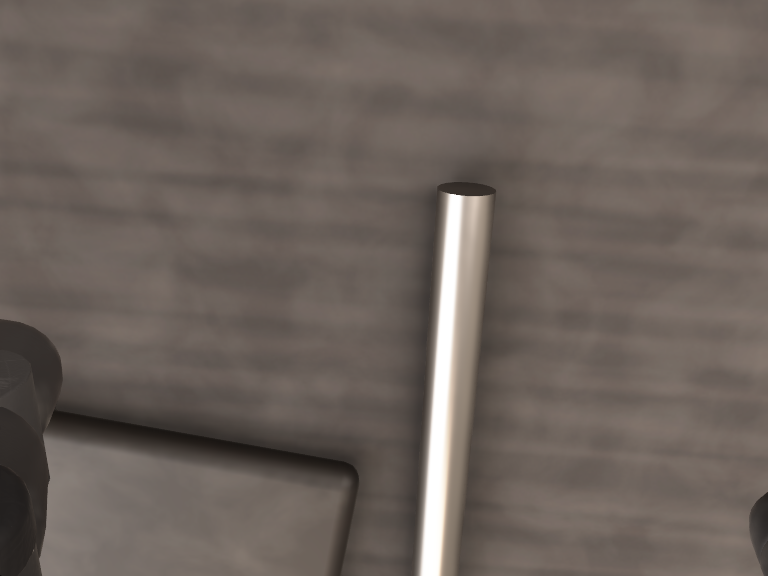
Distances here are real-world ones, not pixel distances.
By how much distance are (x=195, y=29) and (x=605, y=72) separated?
19.0 cm

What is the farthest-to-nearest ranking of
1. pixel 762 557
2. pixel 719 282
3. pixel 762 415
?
1. pixel 762 415
2. pixel 719 282
3. pixel 762 557

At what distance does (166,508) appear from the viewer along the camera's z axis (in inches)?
15.81

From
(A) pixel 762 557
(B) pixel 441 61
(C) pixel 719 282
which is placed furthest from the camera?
(C) pixel 719 282

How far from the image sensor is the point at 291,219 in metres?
0.358

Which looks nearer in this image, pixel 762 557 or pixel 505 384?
pixel 762 557

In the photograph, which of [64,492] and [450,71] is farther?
[64,492]

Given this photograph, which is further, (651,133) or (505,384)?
(505,384)

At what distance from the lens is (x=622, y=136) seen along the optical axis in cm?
33.5

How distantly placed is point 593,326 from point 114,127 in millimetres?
263

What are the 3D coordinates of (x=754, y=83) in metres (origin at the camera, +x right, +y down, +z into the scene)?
(0.170, -0.094, 0.324)

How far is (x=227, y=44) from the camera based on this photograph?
328 mm

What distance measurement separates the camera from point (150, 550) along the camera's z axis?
413 mm

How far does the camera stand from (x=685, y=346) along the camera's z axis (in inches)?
14.72

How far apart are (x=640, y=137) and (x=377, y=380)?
184mm

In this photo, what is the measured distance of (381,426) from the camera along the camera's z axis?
40.1cm

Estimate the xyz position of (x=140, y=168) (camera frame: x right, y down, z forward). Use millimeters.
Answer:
(-121, -60, 352)

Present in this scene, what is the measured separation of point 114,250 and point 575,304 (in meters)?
0.242

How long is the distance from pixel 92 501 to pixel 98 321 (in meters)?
0.105

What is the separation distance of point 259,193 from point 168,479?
0.170 meters

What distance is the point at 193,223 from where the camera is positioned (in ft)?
1.186

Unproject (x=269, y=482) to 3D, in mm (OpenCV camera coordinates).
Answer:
(-64, 108, 392)

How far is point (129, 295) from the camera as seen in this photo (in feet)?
1.240
